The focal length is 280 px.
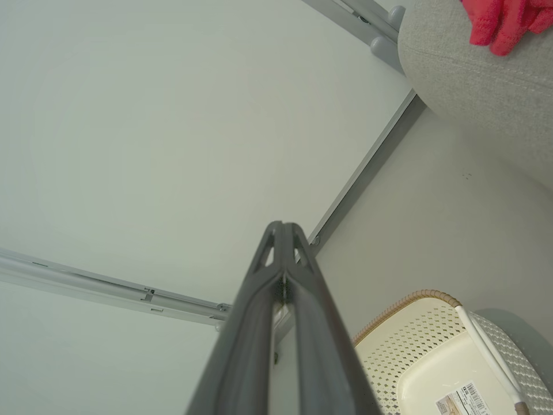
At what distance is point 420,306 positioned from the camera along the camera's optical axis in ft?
1.399

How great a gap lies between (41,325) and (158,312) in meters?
0.291

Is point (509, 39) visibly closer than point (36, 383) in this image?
Yes

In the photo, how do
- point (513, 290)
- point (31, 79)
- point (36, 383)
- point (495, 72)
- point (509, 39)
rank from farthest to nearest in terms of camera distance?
point (36, 383) > point (31, 79) > point (513, 290) > point (495, 72) > point (509, 39)

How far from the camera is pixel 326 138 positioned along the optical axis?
2.464 ft

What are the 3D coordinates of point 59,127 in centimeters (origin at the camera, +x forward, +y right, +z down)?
(66.9, -53.1, -19.7)

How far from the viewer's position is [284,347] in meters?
0.954

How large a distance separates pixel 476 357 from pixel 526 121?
0.403 m

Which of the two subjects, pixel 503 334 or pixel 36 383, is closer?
pixel 503 334

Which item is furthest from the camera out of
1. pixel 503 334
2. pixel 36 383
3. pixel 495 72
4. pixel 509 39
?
pixel 36 383

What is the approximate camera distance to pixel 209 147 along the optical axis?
73.7cm

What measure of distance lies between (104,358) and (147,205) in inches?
16.16

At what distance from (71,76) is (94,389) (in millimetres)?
759

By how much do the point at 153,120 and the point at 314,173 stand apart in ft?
1.447

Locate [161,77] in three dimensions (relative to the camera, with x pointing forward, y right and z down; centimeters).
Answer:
(63.9, -26.4, -29.8)

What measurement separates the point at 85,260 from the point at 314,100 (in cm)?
86.1

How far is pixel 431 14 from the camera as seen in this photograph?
11.79 inches

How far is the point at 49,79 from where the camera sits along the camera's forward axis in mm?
612

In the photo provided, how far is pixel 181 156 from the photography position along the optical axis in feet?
2.436

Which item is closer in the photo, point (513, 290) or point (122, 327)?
point (513, 290)

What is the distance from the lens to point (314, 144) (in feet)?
2.478

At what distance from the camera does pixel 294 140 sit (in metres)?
0.747

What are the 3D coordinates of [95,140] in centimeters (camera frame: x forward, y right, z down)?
(69.8, -45.5, -16.9)
